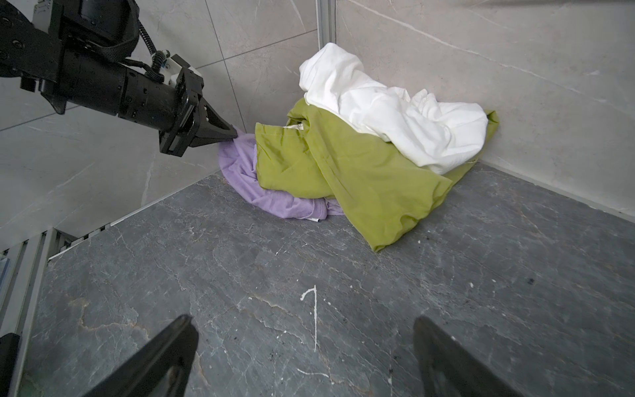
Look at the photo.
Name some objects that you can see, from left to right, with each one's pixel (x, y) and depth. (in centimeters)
olive green cloth: [383, 194]; 30.5 cm
white cloth: [441, 137]; 35.8 cm

